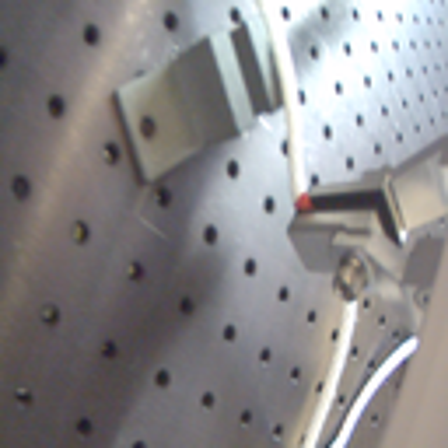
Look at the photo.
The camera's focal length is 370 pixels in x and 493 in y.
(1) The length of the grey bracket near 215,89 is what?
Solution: That's around 58 mm.
